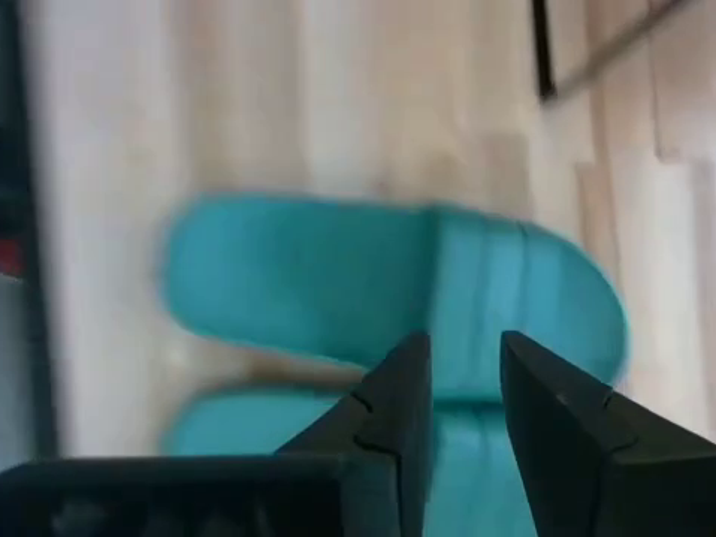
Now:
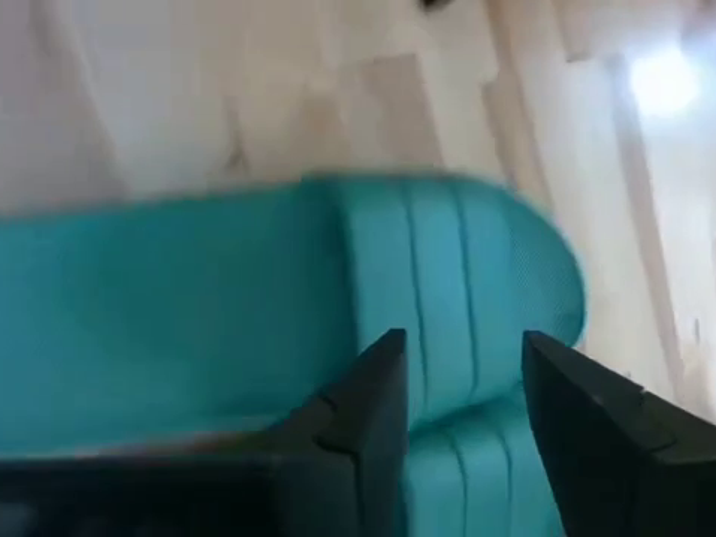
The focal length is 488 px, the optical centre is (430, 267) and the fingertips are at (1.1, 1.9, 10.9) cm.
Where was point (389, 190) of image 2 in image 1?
[476, 225]
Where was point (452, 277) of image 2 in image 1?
[508, 298]
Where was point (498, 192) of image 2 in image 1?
[565, 245]
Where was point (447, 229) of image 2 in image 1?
[512, 262]
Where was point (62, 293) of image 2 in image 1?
[255, 246]
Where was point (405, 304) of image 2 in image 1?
[466, 310]
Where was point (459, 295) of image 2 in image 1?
[511, 314]
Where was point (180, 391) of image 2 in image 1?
[301, 328]
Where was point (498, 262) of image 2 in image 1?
[549, 297]
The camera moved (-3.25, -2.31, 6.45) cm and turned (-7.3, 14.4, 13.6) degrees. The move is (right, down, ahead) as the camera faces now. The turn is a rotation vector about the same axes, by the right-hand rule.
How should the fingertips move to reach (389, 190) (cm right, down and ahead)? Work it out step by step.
Same point in image 1: (476, 225)
Lens distortion: small
With the camera's turn undone = (476, 225) rotated by (7.3, -14.4, -13.6) degrees = (334, 166)
Shift in x = 334 - 389 = -55 px
Pixels from centre = 334 - 430 = -96 px
Depth = (focal length · move right - pixels from centre · move ahead) / shift = (488 · (-3.25) - (-96) · 6.45) / (-55) = (-1586 - (-619.2)) / (-55) = -966.8 / (-55) = 17.6 cm
Right of the camera = (x - centre x) · depth / focal length = (389 - 430) · 17.6 / 488 = -1.5 cm
Down from the camera = (y - centre y) · depth / focal length = (190 - 267) · 17.6 / 488 = -2.8 cm
Offset = (right, down, depth) - fingertips = (-1.5, -2.8, 17.6) - (1.1, 1.9, 10.9) = (-2.6, -4.7, 6.7) cm
Between the fingers? no
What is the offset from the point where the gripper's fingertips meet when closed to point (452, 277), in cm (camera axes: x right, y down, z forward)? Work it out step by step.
Same point in image 1: (508, 298)
Lens distortion: small
With the camera's turn undone = (508, 298) rotated by (7.3, -14.4, -13.6) degrees = (383, 231)
Shift in x = 383 - 452 = -69 px
Pixels from centre = 383 - 430 = -47 px
Depth = (focal length · move right - pixels from centre · move ahead) / shift = (488 · (-3.25) - (-47) · 6.45) / (-69) = (-1586 - (-303.15)) / (-69) = -1282.85 / (-69) = 18.6 cm
Right of the camera = (x - centre x) · depth / focal length = (452 - 430) · 18.6 / 488 = 0.8 cm
Down from the camera = (y - centre y) · depth / focal length = (277 - 267) · 18.6 / 488 = 0.4 cm
Offset = (right, down, depth) - fingertips = (0.8, 0.4, 18.6) - (1.1, 1.9, 10.9) = (-0.3, -1.5, 7.7) cm
Between the fingers? no
